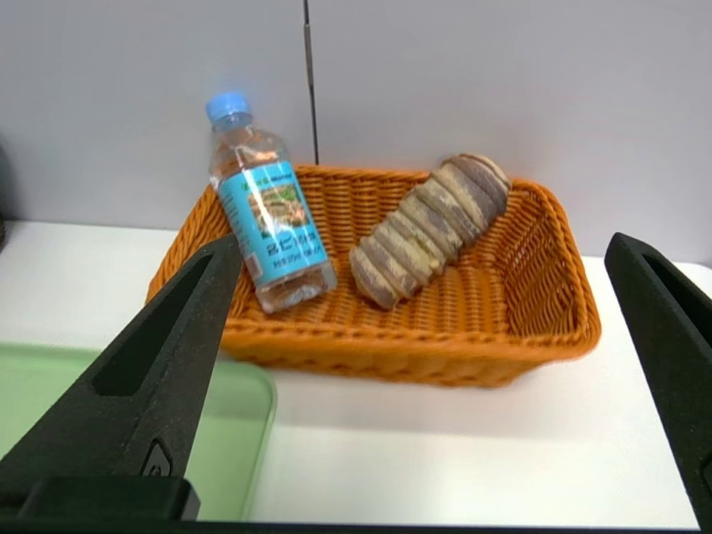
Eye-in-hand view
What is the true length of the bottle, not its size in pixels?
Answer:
6.8 inches
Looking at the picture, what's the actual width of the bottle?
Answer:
2.3 inches
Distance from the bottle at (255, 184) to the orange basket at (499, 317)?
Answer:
8.7 inches
